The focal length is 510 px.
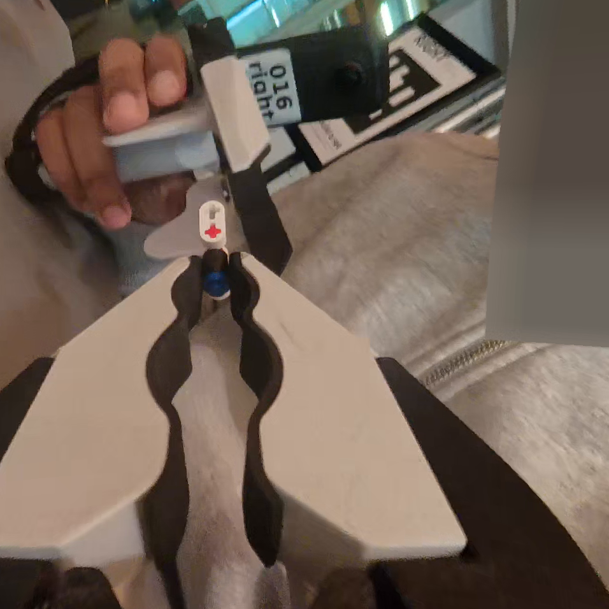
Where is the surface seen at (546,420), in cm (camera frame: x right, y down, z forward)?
(9.2, 4.5, 22.2)

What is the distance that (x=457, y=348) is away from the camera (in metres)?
0.25

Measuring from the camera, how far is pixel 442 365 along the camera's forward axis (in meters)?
0.25

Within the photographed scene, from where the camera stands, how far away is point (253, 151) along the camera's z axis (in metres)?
0.16

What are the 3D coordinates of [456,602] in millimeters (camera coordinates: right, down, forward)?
(16, 34, 62)

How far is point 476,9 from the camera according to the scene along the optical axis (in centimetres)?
327.2

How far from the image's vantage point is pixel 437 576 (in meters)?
0.07

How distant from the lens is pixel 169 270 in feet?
0.39

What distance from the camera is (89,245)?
0.29m

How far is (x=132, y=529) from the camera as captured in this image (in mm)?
65

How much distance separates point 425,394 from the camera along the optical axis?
93 millimetres
